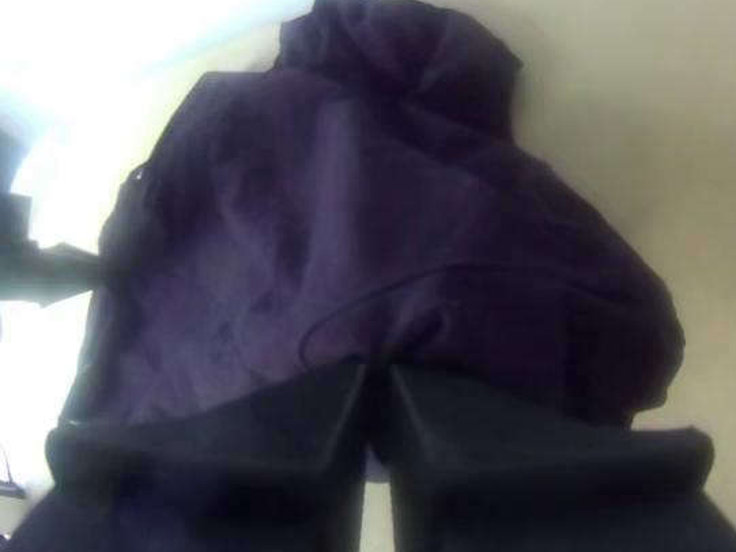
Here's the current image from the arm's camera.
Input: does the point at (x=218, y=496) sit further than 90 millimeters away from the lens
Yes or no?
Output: No
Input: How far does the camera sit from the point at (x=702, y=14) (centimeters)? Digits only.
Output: 25.3
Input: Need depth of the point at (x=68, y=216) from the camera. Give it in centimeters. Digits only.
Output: 61.8
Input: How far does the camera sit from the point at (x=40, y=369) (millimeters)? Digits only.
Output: 515
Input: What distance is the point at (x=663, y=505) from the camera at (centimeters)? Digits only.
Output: 3.8
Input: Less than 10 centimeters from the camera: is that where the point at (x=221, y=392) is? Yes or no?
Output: No
